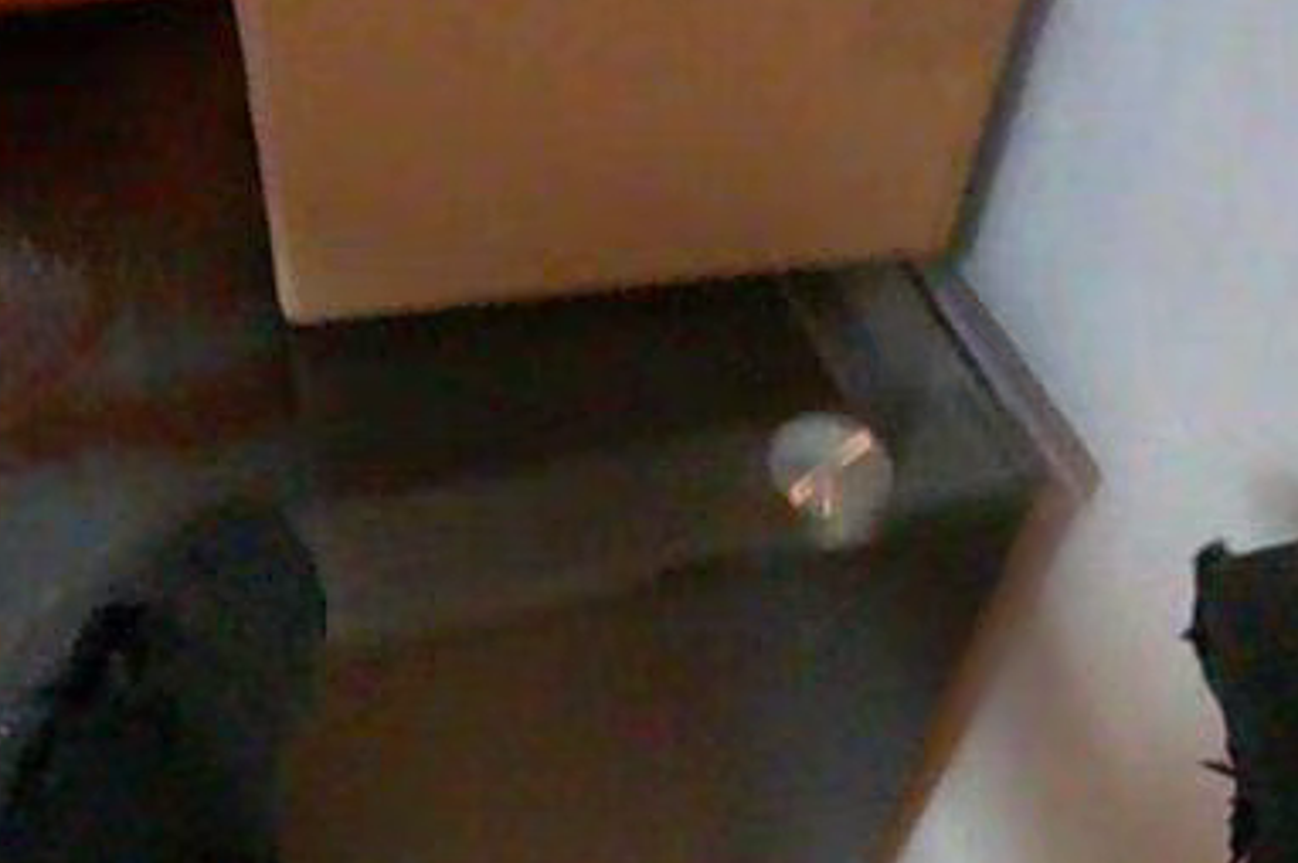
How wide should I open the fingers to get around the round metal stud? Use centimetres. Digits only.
2.7
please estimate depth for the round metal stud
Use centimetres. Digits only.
31.4
